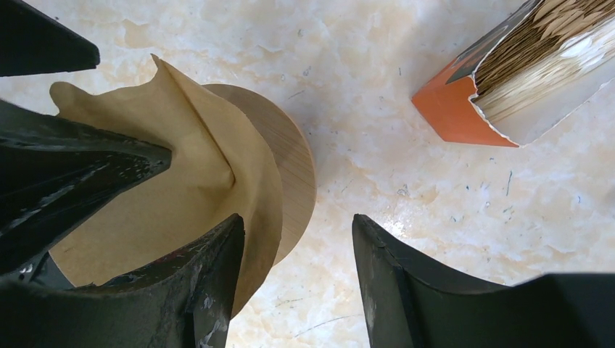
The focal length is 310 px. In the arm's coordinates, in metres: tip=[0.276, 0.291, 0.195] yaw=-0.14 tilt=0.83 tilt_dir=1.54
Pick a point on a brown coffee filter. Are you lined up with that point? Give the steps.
Brown coffee filter: pixel (220, 181)
Going straight down, the gripper lands at: (307, 208)
Offset right in the picture ~ -0.036 m
Offset up in the picture ~ 0.018 m
Picture right, in the arm's axes = (cos(yaw), sin(yaw)) = (cos(-0.14), sin(-0.14)) = (0.990, -0.140)
Picture up, in the arm's axes = (-sin(yaw), cos(yaw)) = (0.140, 0.990)
Move = offset right * picture right + offset up * picture up = -0.036 * (0.990, -0.140) + 0.018 * (0.140, 0.990) = (-0.033, 0.023) m
New position = tip + move = (0.276, 0.291) + (-0.033, 0.023) = (0.243, 0.314) m
Length of the move = sqrt((-0.033)**2 + 0.023**2) = 0.040 m
Lined up (within 0.02 m)? 0.040 >= 0.02, so no
